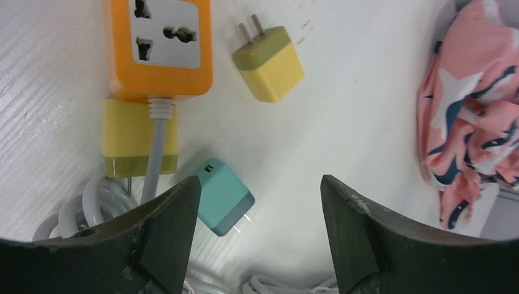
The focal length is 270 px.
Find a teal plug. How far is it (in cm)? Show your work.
Position in the image: (227, 200)
Opposite edges: (195, 174), (240, 219)
Size in the image = sqrt((240 - 195)^2 + (219 - 174)^2) = 64 px
Actual size: about 4.8 cm
Distance from the camera = focal length * actual size / size in the image = 270 * 4.8 / 64 = 20.2 cm
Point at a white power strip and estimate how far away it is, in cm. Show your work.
Position in the image: (163, 18)
Opposite edges: (131, 34), (196, 34)
Size in the image = 196 - 131 = 65 px
Actual size: about 3.2 cm
Distance from the camera = focal length * actual size / size in the image = 270 * 3.2 / 65 = 13.3 cm
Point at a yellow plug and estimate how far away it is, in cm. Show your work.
Position in the image: (267, 64)
Opposite edges: (241, 72), (291, 42)
Size in the image = sqrt((291 - 241)^2 + (72 - 42)^2) = 58 px
Actual size: about 4.4 cm
Distance from the camera = focal length * actual size / size in the image = 270 * 4.4 / 58 = 20.5 cm
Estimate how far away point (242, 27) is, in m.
0.201
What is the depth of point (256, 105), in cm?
22.4
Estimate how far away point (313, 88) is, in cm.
25.7
